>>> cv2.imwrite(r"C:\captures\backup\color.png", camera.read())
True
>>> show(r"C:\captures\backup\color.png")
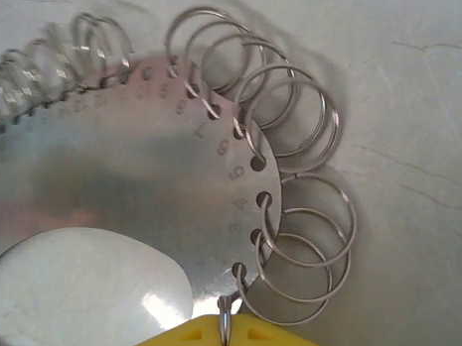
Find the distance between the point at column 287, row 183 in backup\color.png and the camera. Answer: 103 mm.
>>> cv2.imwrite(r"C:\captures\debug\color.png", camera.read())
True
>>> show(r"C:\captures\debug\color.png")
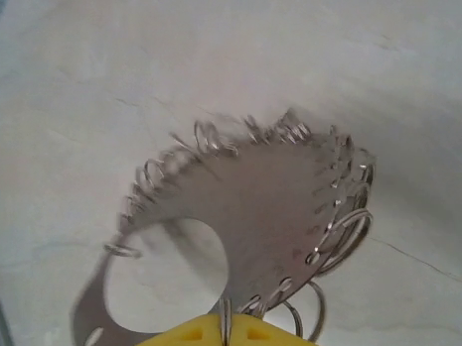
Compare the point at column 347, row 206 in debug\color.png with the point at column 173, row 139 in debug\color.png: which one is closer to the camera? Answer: The point at column 347, row 206 in debug\color.png.
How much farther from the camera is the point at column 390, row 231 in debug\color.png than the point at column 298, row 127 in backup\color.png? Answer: 57 mm.
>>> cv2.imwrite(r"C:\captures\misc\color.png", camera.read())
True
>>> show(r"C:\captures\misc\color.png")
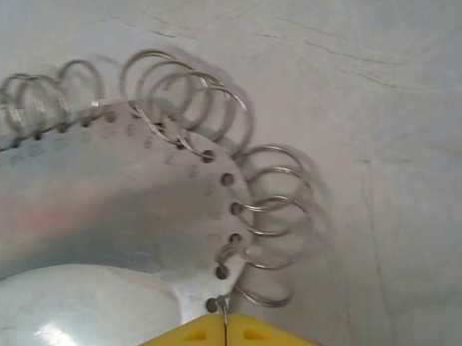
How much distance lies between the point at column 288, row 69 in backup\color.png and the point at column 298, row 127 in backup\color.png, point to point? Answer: 16 mm.
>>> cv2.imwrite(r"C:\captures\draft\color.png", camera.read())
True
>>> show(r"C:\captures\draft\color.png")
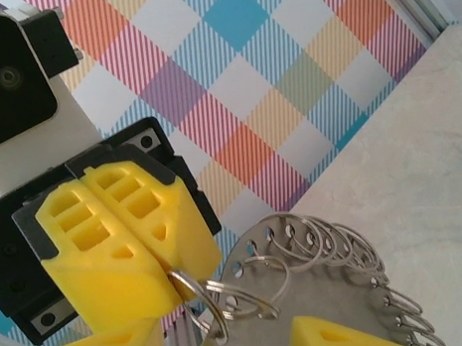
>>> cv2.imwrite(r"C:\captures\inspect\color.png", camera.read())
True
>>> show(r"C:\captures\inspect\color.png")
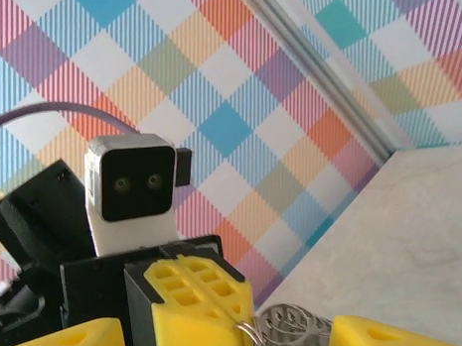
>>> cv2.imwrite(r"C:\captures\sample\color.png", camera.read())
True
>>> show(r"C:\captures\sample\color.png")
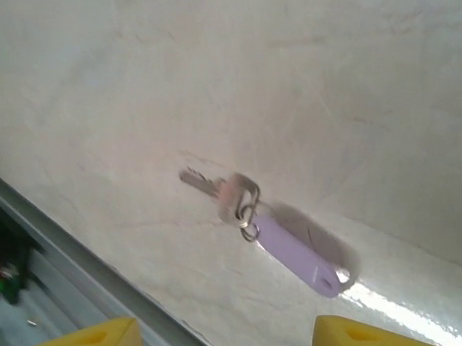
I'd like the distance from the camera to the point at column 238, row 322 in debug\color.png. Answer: 84 mm.
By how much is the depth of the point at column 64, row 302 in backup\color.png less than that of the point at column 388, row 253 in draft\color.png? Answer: 325 mm.
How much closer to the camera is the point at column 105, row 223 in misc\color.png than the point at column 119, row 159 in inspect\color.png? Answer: 68 mm.
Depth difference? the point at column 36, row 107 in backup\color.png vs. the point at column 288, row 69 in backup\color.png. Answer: 39 mm.
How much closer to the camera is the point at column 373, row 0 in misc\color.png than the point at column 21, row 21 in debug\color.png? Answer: 335 mm.
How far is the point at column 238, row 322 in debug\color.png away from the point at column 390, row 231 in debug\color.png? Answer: 99 mm.
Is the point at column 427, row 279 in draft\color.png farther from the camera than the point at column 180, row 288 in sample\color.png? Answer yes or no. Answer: Yes.
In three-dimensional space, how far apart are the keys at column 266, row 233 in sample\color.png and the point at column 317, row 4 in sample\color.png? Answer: 101 mm.
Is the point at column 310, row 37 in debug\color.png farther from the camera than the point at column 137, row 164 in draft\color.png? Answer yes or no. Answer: Yes.
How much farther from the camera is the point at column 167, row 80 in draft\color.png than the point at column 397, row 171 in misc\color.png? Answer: 581 mm.
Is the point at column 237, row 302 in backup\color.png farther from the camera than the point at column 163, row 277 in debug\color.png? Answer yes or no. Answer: No.
